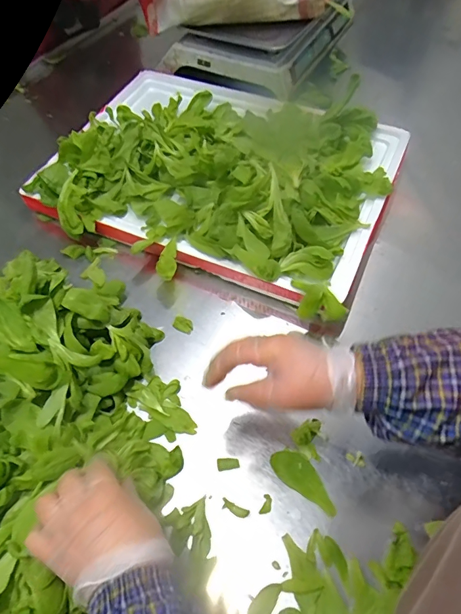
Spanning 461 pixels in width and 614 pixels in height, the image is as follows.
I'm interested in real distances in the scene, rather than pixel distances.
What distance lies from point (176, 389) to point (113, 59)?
3.169ft

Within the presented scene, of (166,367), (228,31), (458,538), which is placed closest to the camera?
(458,538)

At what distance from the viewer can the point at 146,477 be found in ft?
1.463

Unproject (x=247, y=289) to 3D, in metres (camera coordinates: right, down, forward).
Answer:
(0.024, -0.025, 0.603)

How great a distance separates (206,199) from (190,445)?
1.155 feet

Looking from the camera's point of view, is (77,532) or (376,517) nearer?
(77,532)

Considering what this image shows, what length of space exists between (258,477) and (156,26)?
2.671ft

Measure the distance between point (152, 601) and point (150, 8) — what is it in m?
0.907

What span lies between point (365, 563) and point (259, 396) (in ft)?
0.680

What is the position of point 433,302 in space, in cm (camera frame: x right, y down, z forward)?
(31.6, -0.7, 66.5)

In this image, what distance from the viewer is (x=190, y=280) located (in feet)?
2.100

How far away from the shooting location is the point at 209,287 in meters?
0.640

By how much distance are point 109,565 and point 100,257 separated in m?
0.447

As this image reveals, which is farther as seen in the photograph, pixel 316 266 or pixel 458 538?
pixel 316 266

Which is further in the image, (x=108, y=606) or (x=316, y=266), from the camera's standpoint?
(x=316, y=266)

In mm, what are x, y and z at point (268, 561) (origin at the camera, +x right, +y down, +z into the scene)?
(38, 254, 424)

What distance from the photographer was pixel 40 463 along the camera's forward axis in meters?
0.408

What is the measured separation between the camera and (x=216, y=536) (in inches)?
17.29

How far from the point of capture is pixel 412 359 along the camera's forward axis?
34.5 centimetres

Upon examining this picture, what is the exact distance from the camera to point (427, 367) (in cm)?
33.9

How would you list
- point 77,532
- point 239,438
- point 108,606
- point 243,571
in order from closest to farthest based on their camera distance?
point 108,606, point 77,532, point 243,571, point 239,438

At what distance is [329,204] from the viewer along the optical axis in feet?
1.946

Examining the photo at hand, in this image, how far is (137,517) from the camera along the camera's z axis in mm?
352
